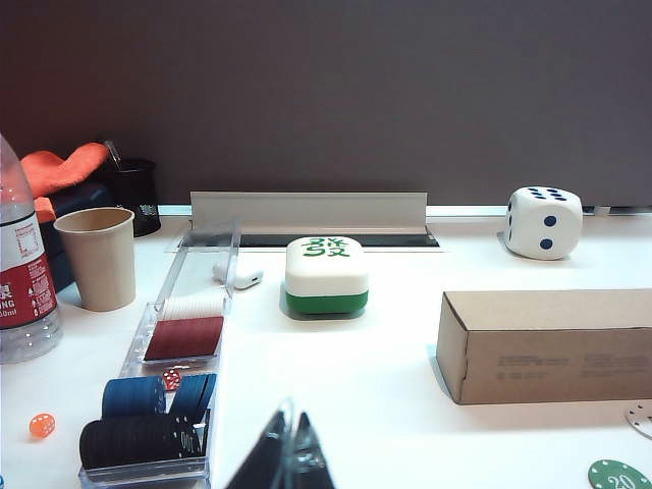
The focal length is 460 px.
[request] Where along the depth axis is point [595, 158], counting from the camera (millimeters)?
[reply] 751
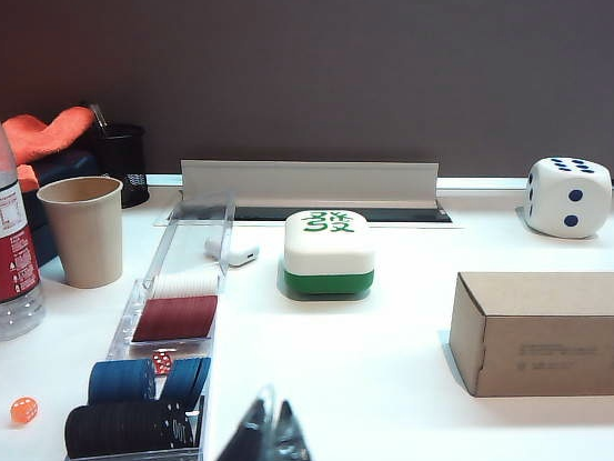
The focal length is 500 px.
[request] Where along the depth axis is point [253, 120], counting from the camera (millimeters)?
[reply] 726
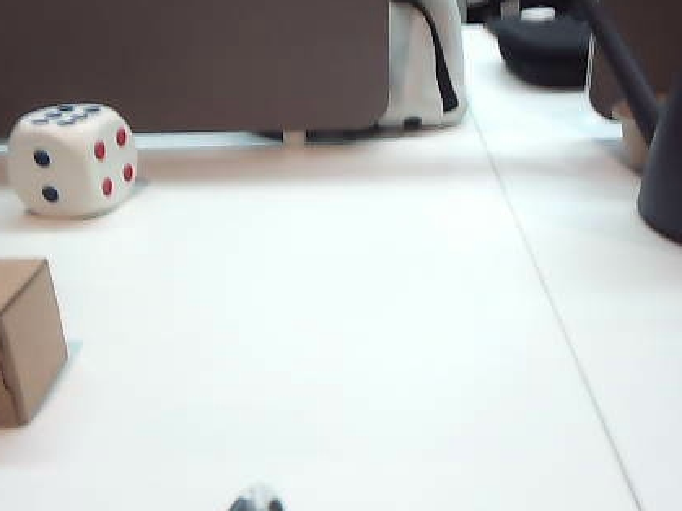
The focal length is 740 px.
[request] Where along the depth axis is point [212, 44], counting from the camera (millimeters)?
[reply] 727
